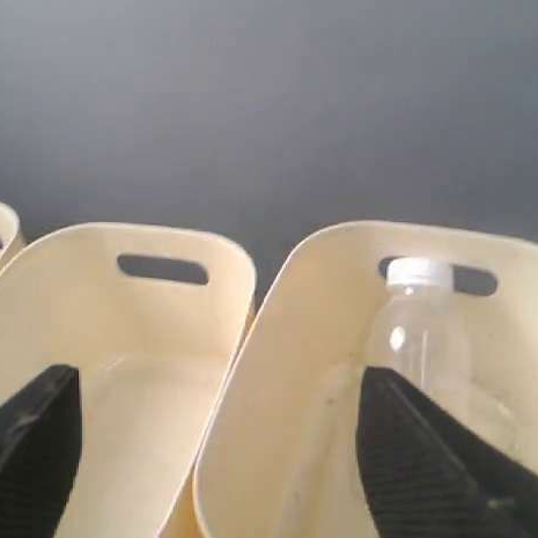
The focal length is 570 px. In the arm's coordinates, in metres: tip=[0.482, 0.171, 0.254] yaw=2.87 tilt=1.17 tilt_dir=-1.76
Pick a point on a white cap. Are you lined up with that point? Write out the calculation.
White cap: at (410, 271)
Going straight down, the gripper lands: below the image
Gap right in the image ≈ 0.094 m
Gap up in the image ≈ 0.198 m
Image right, in the arm's axes = (cos(yaw), sin(yaw)) = (cos(2.87), sin(2.87)) = (-0.963, 0.268)
Image up, in the arm's axes = (-sin(yaw), cos(yaw)) = (-0.268, -0.963)
Move = gap right · image right + gap up · image up = 0.094 · (-0.963, 0.268) + 0.198 · (-0.268, -0.963) = (-0.144, -0.165) m
New position = tip + move = (0.482, 0.171) + (-0.144, -0.165) = (0.338, 0.006) m
Distance to move = √((-0.144)² + (-0.165)²) = 0.219 m
Lined up (within 0.02 m)? 0.219 ≥ 0.02, so no
